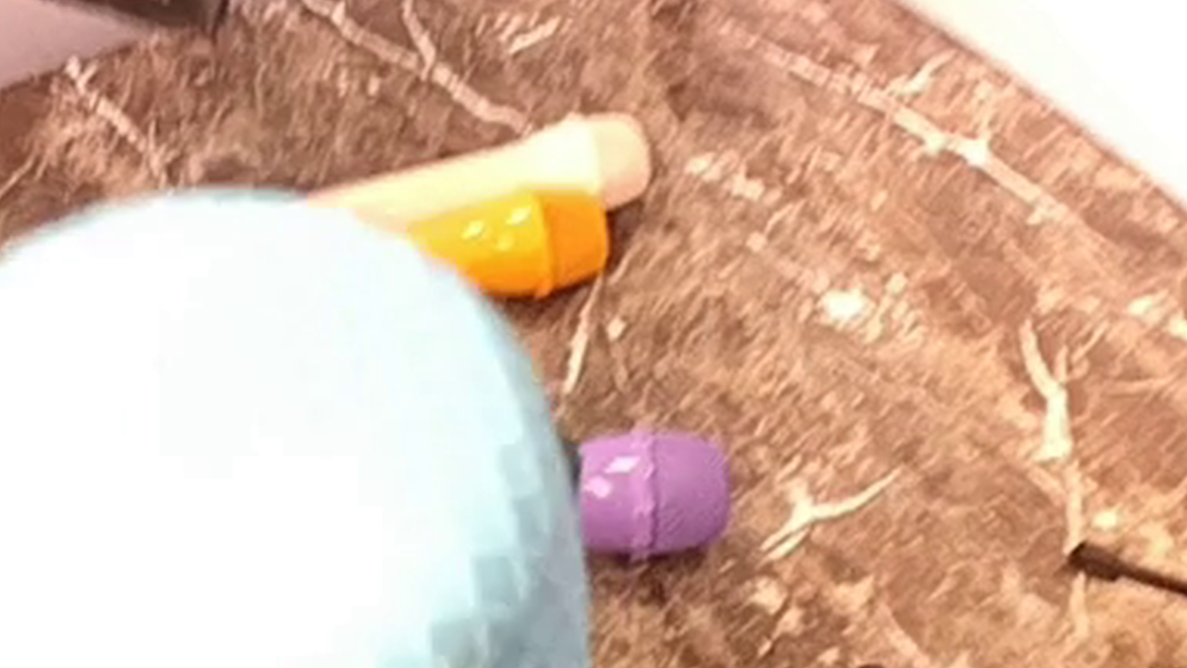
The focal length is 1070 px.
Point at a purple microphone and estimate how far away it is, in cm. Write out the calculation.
Position in the image: (650, 486)
Edges: (654, 433), (654, 554)
Size in pixels = 554 − 433 = 121 px
True size ≈ 4.4 cm
Distance = focal length × true size / size in pixels = 1070 × 4.4 / 121 = 38.9 cm
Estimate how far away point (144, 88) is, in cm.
61.8
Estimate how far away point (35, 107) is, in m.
0.610
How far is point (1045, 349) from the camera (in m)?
0.453
